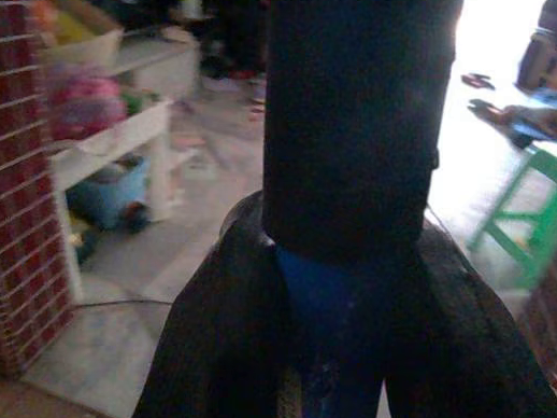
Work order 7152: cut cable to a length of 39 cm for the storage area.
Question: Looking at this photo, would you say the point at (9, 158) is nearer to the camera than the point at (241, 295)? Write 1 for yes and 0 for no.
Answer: 0

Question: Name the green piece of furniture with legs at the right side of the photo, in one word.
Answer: Stool

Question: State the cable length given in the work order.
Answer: 39 cm

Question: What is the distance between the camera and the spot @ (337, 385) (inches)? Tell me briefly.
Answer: The spot @ (337, 385) is at a depth of 2.9 inches.

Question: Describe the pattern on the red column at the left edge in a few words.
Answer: Small tiles with pale grout lines

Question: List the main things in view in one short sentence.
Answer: A large dark object in front, a white shelf with a pink item and a blue container, a red tiled column, and a green stool.

